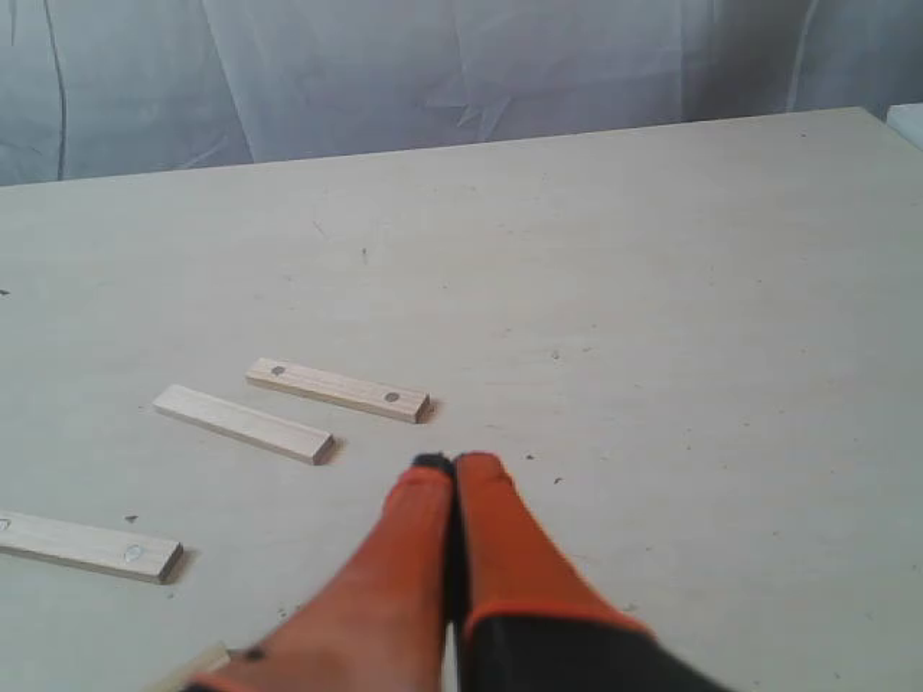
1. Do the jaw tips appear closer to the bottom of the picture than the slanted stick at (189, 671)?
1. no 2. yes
1.
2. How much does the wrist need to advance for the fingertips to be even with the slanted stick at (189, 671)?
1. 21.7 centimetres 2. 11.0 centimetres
2.
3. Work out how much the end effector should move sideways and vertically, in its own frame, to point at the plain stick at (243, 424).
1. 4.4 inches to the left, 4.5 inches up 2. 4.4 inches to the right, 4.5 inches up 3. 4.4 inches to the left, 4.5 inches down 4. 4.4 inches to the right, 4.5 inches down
3.
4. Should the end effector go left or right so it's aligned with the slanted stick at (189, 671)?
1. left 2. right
1.
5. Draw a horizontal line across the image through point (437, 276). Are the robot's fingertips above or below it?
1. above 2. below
2.
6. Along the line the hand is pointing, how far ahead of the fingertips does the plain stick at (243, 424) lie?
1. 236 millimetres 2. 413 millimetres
1.
